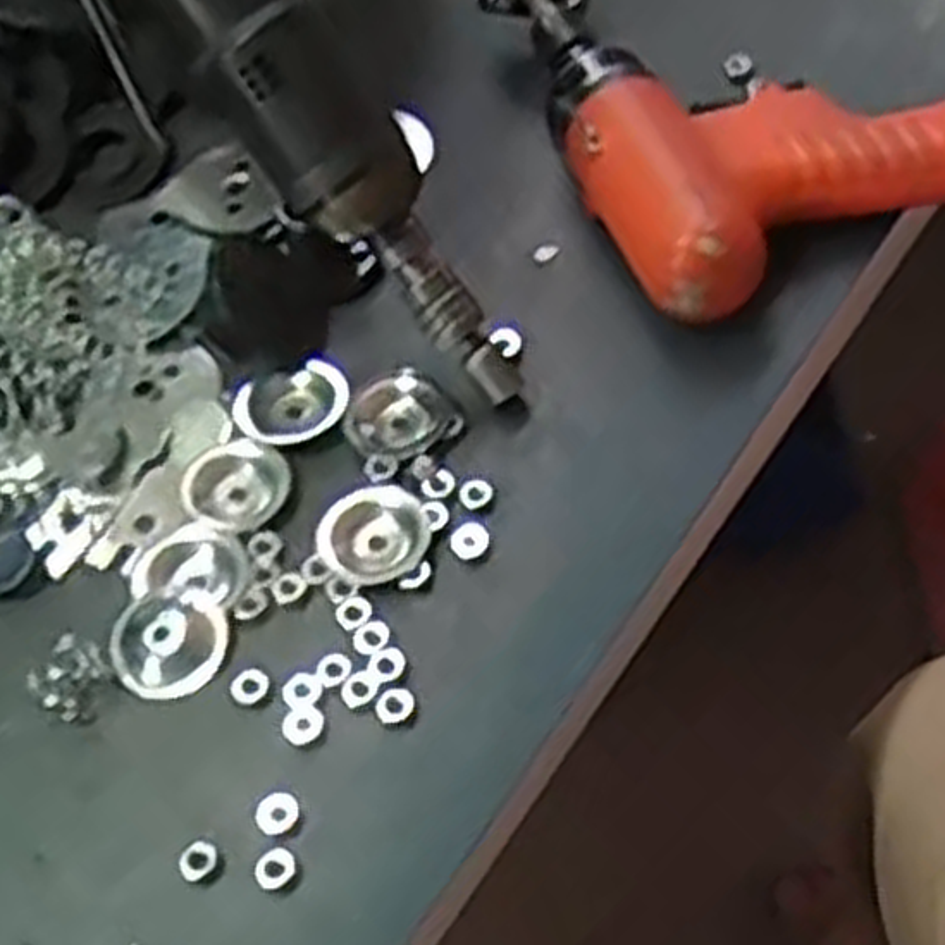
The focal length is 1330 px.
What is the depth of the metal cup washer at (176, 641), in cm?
39.0
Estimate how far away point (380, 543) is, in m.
0.40
